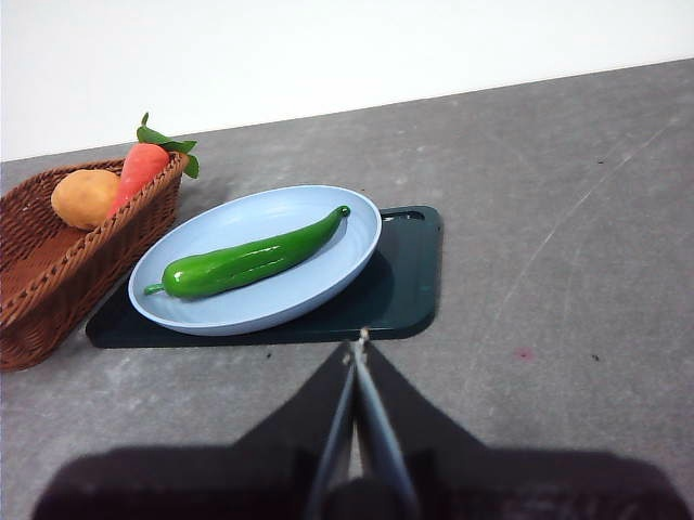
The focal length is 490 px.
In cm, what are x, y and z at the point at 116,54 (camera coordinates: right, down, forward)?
(-36.4, -31.1, 74.7)

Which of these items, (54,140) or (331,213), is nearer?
(331,213)

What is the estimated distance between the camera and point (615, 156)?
450 millimetres

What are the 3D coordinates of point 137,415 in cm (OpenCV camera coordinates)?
(-13.2, 9.5, 29.6)

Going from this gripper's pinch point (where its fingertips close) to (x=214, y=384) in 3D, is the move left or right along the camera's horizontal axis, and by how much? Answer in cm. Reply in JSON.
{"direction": "left", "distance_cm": 8.9}

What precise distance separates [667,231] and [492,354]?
17.0 centimetres

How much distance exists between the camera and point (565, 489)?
0.05 meters

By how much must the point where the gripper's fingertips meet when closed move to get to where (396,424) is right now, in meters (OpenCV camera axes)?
(0.006, -0.001, -0.038)

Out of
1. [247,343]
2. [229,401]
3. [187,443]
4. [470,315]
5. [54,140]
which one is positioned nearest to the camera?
[187,443]

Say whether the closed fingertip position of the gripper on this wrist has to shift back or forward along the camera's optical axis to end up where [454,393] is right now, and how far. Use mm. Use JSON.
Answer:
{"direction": "forward", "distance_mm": 141}

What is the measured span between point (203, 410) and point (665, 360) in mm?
256

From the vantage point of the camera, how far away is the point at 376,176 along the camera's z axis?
52.4cm

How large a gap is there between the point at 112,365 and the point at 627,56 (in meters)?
0.70

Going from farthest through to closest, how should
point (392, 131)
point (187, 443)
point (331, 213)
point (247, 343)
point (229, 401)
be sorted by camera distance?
1. point (392, 131)
2. point (331, 213)
3. point (247, 343)
4. point (229, 401)
5. point (187, 443)

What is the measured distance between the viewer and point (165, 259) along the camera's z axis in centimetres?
40.3

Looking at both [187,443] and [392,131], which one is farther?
[392,131]

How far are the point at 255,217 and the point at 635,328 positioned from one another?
1.041 feet

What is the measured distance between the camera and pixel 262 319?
30.5 centimetres

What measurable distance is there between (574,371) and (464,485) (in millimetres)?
237

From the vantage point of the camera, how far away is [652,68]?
2.043 feet

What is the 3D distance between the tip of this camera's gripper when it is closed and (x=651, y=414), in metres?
0.18

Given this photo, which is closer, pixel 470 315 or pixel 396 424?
pixel 396 424

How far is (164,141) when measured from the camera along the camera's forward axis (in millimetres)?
519

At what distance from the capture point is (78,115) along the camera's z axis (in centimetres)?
81.4

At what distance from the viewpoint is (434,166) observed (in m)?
0.52

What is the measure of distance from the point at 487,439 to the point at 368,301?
0.421 ft

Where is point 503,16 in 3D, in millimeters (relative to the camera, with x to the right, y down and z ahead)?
(194, -317, 644)
